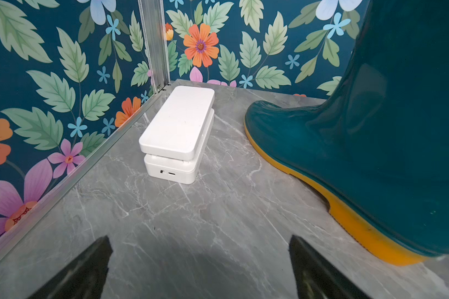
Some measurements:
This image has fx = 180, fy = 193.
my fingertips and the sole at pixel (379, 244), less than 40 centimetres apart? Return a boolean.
true
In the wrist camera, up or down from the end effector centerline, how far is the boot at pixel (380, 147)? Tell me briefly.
That's 1.5 centimetres up, gripper frame.
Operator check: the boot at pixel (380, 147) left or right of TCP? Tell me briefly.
right
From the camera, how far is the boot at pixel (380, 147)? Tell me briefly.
I'd estimate 15.3 centimetres.
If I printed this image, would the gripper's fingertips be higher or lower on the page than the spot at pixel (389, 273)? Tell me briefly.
In the image, the gripper's fingertips appear higher than the spot at pixel (389, 273).
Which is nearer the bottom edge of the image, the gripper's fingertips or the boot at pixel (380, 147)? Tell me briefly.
The gripper's fingertips are nearer the bottom of the image than the boot at pixel (380, 147).
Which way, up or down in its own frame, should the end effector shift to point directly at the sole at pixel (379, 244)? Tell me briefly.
Shift down.
